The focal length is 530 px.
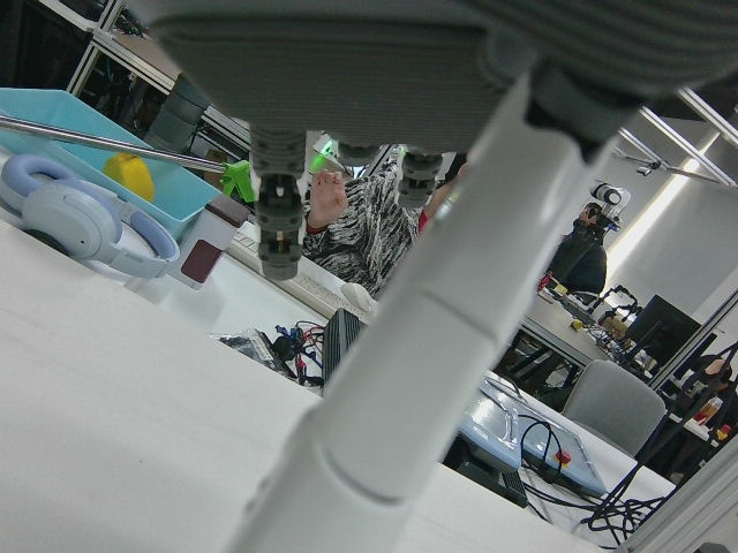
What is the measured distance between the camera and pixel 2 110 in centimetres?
76.4

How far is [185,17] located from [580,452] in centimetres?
128.8

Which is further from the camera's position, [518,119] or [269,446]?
[269,446]

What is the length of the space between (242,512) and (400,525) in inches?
15.56

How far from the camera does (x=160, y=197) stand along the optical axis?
93.4cm

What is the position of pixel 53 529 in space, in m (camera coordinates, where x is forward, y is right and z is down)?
(0.318, -0.190, 0.153)

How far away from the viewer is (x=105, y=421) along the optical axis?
410 millimetres

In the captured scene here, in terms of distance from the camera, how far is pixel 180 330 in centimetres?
57.1

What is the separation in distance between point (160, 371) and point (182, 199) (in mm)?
517

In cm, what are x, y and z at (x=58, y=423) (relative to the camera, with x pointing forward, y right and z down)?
(38.3, -22.5, 10.8)

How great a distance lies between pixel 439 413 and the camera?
68 mm

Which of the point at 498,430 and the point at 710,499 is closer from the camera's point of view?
the point at 710,499

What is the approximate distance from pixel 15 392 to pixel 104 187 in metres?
0.42

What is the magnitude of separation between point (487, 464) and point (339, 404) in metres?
0.79

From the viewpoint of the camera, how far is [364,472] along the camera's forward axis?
0.07 meters

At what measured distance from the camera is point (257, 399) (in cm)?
55.0

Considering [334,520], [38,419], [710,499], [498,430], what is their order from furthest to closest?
[498,430], [710,499], [38,419], [334,520]

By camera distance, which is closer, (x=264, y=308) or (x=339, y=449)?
(x=339, y=449)

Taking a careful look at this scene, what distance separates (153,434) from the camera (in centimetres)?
42.7

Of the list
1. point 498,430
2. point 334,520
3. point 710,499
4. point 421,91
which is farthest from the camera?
point 498,430

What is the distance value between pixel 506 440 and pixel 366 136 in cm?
82.0

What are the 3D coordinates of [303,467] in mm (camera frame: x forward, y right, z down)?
(69, -9, 25)

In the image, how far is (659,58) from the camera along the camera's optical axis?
0.202ft
